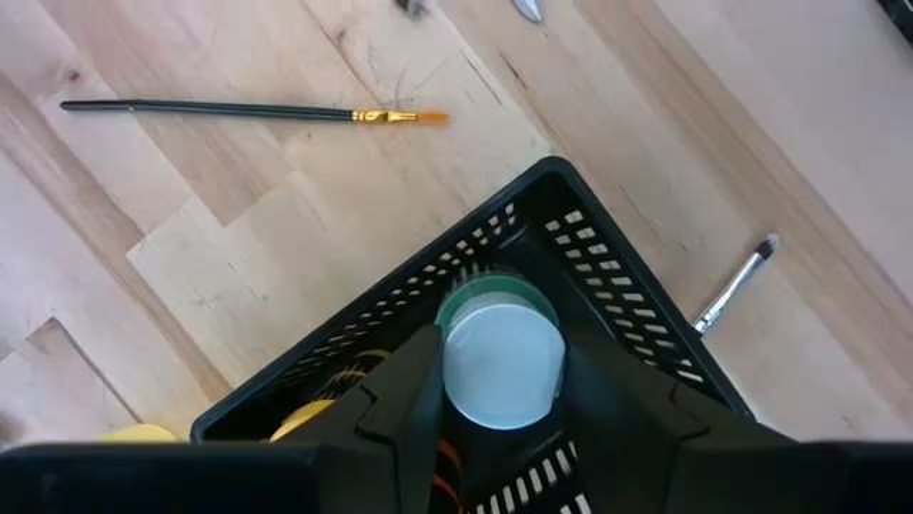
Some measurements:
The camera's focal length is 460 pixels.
Q: Gripper's trailing side when heading for the short brush at x=733, y=286, camera view: left or right? Return JSON.
A: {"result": "left"}
Q: After rotating the image 180 degrees, is the thin dark-handled paintbrush at x=244, y=109 on the left or right of the short brush at x=733, y=286? Return JSON.
A: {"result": "right"}
